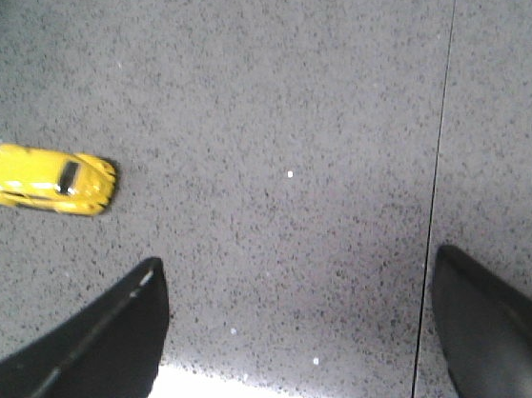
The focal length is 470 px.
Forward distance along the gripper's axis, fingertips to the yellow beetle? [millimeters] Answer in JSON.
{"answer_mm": 215}
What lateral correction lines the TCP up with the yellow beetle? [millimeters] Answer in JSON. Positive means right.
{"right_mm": -194}
